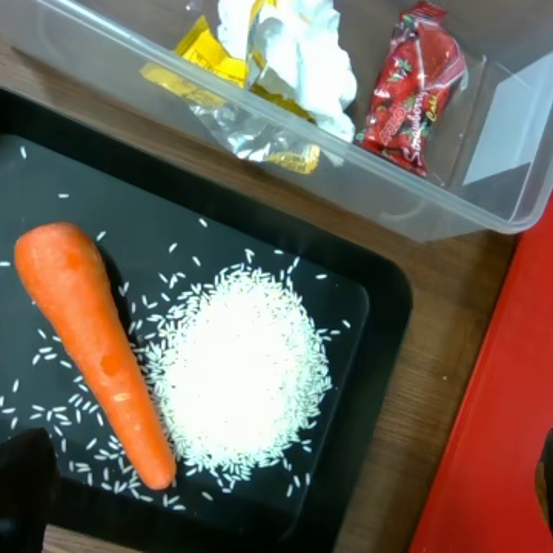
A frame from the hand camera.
To point straight at the red wrapper, the robot's hand shifts in its camera picture up.
Weighing the carrot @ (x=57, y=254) against the black tray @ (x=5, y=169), the one closer to the hand is the carrot.
Measured sideways from the fingers, the position of the red wrapper is 78 millimeters right.
Seen from the camera, the red wrapper lies at a depth of 322 millimeters.
